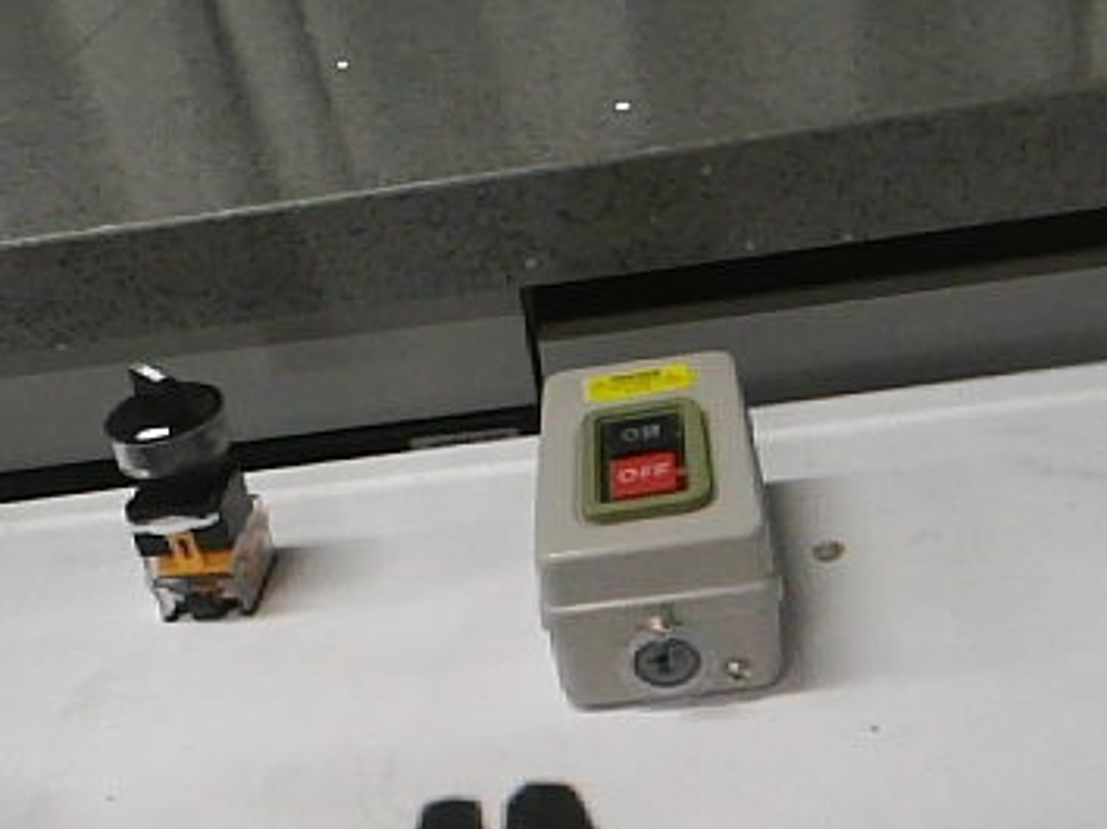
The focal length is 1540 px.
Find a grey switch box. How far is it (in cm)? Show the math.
Position in the image: (658, 564)
Edges: (535, 545), (765, 515)
Size in pixels = sqrt((765 - 535)^2 + (545 - 515)^2) = 232 px
Real size ≈ 5.6 cm
Depth = focal length * real size / size in pixels = 1540 * 5.6 / 232 = 37.2 cm
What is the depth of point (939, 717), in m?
0.37
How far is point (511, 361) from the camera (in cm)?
52.2
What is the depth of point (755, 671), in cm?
38.3
